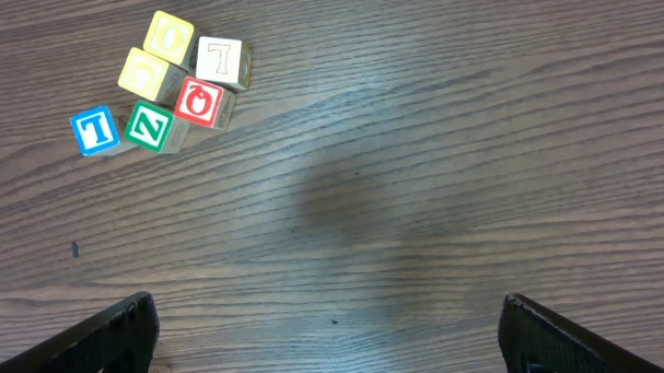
What's the spacing between the jaw tips and the yellow block at 170,34 in millimetres? approximately 231mm
vertical distance from gripper axis to the pale block at 223,65 (gripper frame) in millimetres? up 43mm
How far must the end effector move forward until its tips are level with the pale block at 223,65 in millimetres? approximately 186mm
